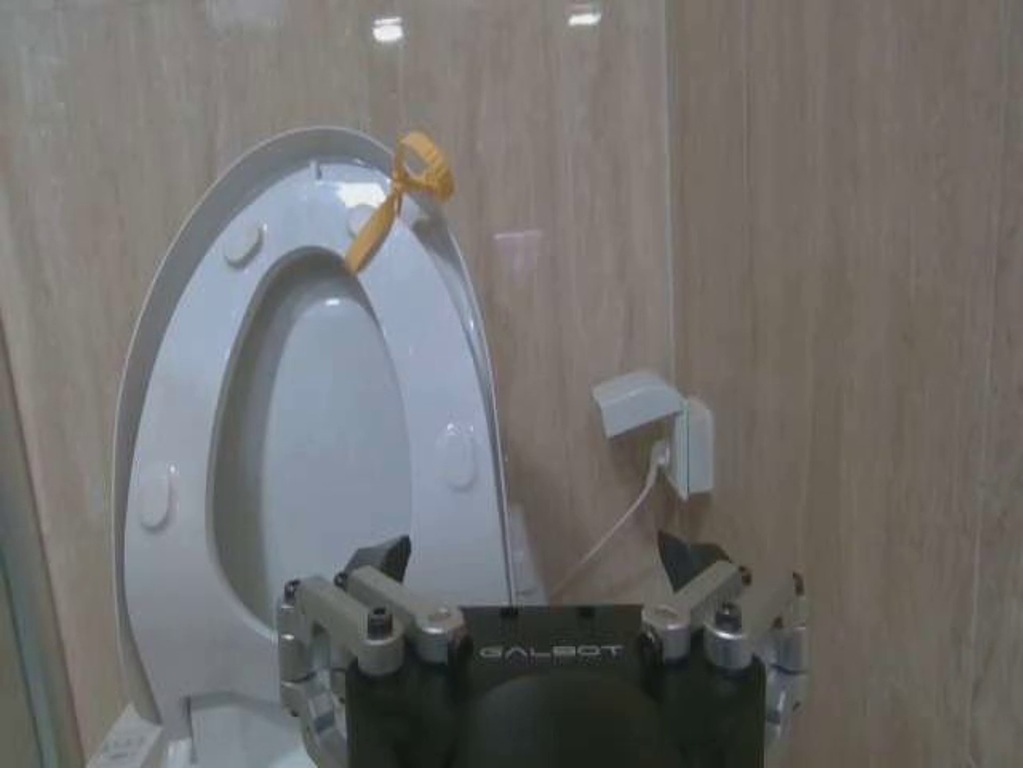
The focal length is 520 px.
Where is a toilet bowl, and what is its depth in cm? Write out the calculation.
Location: (307, 416)
Edge pixels: (114, 458), (497, 435)
Apparent size = sqrt((497 - 114)^2 + (458 - 435)^2) = 384 px
Physical size ≈ 37.2 cm
Depth = focal length * physical size / apparent size = 520 * 37.2 / 384 = 50.4 cm
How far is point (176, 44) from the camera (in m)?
0.769
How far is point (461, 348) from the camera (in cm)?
50.9
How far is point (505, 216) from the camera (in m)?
0.798
